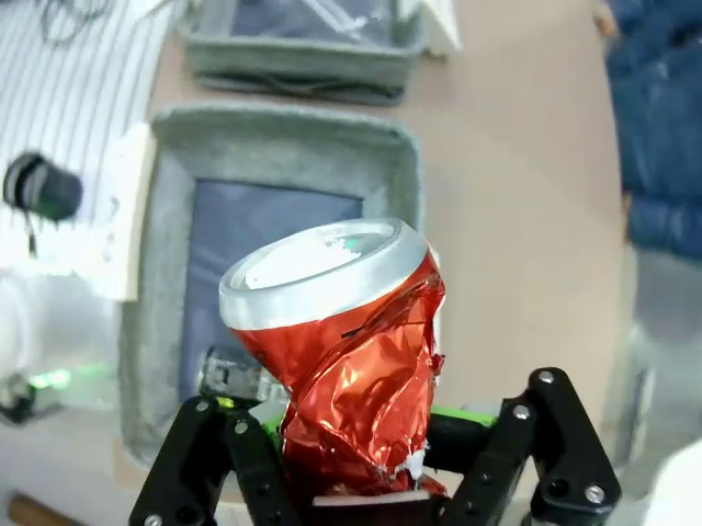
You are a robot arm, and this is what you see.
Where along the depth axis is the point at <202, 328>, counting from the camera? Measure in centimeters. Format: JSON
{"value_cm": 36.4}
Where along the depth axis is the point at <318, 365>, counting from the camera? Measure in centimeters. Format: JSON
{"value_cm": 10.2}
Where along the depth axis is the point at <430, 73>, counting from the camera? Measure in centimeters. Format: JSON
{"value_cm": 41.0}
